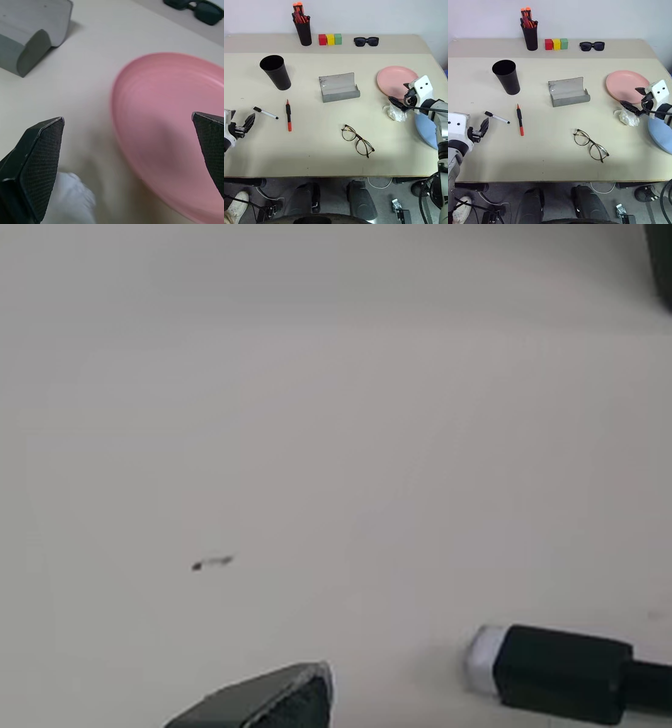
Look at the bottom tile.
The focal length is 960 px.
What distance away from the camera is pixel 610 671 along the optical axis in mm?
154

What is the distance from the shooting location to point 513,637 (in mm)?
168

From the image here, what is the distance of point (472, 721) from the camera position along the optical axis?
0.17 metres

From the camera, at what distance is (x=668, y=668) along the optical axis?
0.502 feet

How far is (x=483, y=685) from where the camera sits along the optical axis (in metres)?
0.17

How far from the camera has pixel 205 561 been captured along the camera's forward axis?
0.22m

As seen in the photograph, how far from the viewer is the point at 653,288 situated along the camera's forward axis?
25.5 cm
